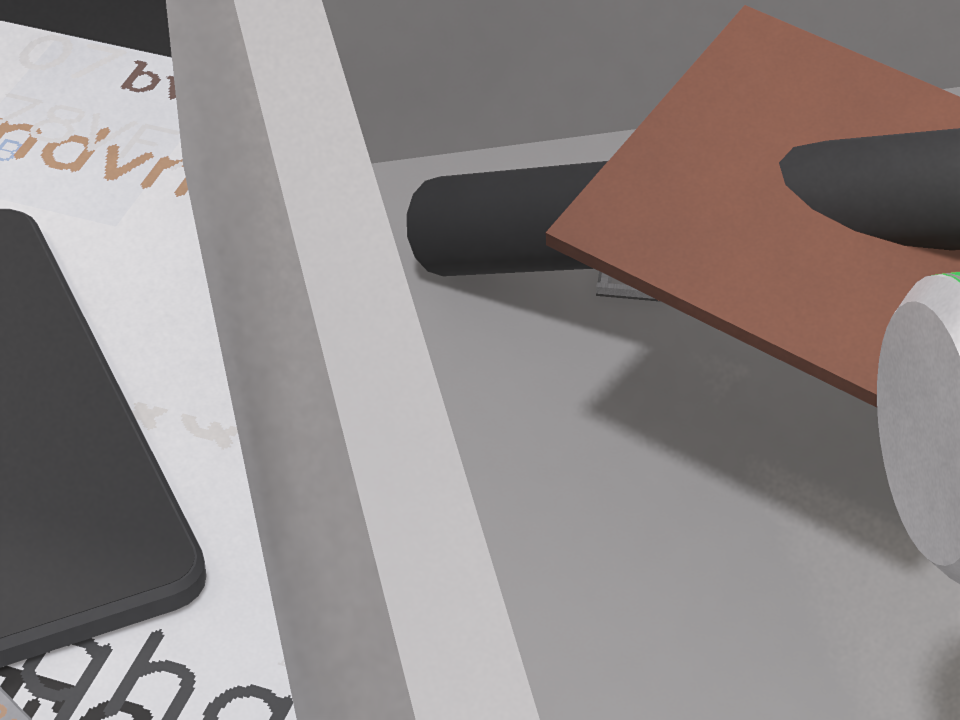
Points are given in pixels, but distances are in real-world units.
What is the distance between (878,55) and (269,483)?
0.251m

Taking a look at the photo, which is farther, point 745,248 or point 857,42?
point 857,42

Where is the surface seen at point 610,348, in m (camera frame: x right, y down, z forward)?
(0.032, -0.003, 0.564)

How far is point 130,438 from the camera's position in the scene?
0.533m

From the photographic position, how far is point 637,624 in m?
0.499

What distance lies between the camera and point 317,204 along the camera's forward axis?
13.27 inches

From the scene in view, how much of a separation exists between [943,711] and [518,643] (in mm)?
89

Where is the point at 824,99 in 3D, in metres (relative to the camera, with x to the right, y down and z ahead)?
(0.075, -0.057, 0.509)

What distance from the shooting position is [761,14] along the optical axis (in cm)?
52.6

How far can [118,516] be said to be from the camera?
1.689ft

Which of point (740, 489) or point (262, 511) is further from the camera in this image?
point (740, 489)

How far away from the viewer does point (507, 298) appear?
57.8 centimetres

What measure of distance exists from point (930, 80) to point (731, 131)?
0.156m

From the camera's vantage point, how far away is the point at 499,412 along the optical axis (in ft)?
1.796

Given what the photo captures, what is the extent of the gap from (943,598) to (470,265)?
14.1 centimetres

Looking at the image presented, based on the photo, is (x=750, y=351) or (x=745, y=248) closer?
(x=745, y=248)

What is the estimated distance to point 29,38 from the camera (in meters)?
0.667
